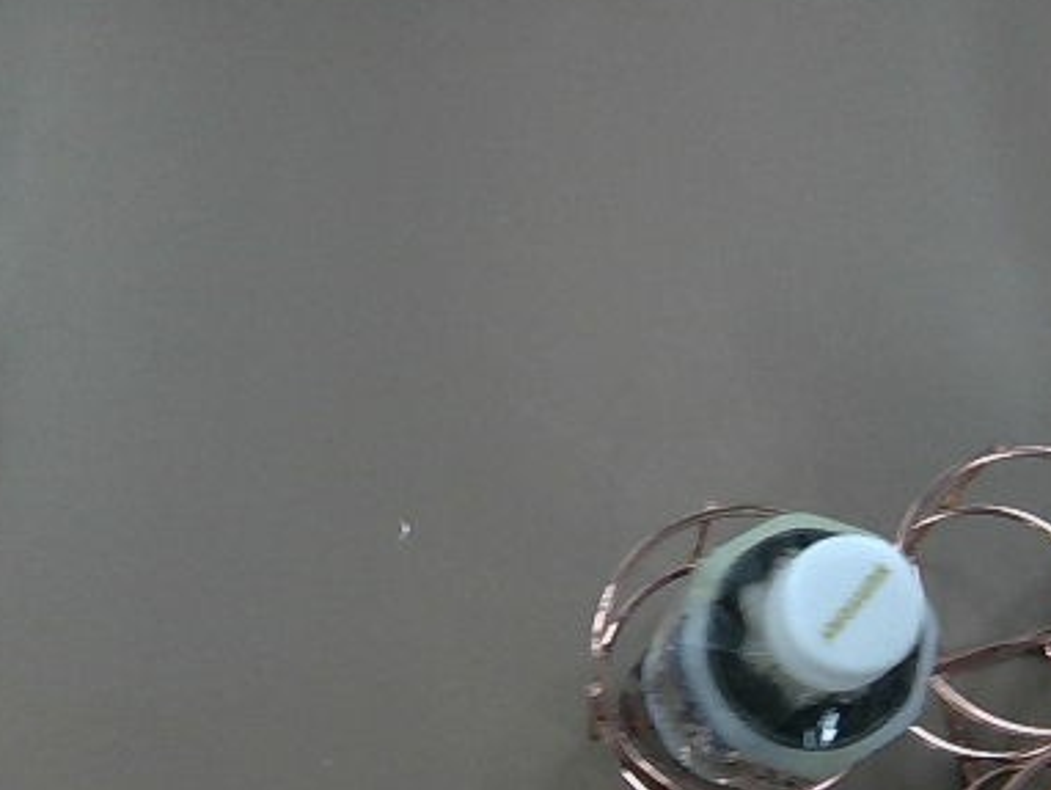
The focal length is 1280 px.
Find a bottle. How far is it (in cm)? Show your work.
Location: (791, 664)
Edges: (732, 542), (844, 766)
Span in pixels = sqrt((844 - 732)^2 + (766 - 542)^2) = 250 px
Physical span: about 6.1 cm
Depth = focal length * physical span / span in pixels = 1280 * 6.1 / 250 = 31.2 cm
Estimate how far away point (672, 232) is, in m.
0.529
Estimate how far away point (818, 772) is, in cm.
31.7
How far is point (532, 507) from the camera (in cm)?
49.3
